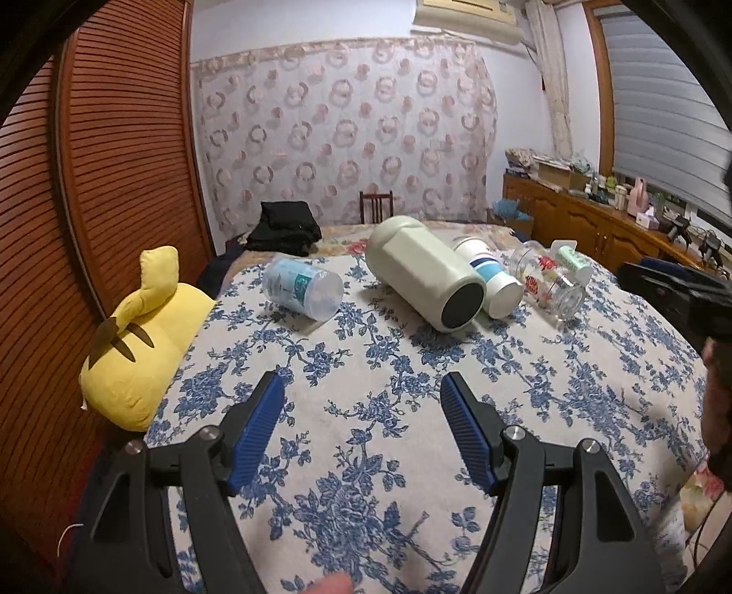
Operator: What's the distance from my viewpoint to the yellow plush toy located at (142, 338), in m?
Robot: 0.426 metres
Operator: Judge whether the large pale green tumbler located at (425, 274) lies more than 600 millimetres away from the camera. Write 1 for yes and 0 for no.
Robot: 0
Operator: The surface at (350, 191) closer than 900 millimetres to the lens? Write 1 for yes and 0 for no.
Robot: 0
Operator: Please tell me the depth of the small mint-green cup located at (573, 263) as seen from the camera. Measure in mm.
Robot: 317 millimetres
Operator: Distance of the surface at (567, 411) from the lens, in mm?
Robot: 176 millimetres
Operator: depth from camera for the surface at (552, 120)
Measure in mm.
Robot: 1431 millimetres
